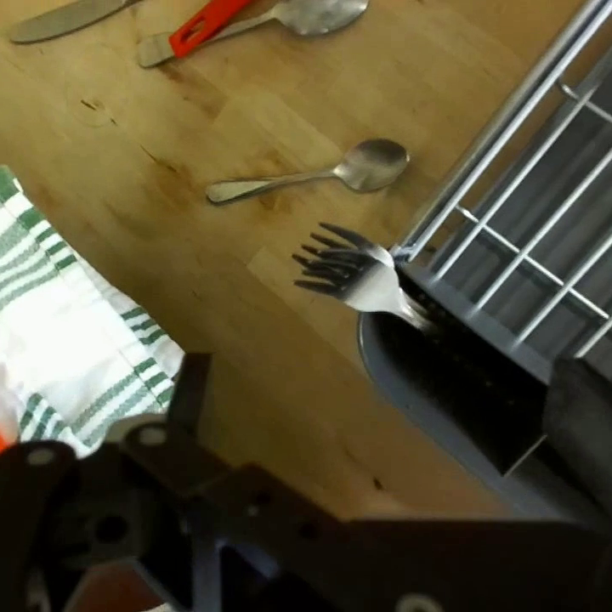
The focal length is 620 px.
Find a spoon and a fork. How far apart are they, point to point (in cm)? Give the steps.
Spoon: at (374, 162), depth ≈ 43.6 cm
Fork: at (354, 274), depth ≈ 28.6 cm
Difference in the image plane ≈ 9.4 cm
Depth difference = 43.6 - 28.6 = 15.0 cm
Distance = √(difference in the image plane² + depth difference²) = √(9.4² + 15.0²) = 17.7 cm
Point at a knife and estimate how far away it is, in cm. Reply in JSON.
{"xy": [30, 28], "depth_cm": 55.8}
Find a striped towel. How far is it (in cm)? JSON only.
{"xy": [60, 355], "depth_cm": 38.0}
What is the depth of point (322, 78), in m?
0.457
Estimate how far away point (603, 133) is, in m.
0.353
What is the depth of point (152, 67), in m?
0.514
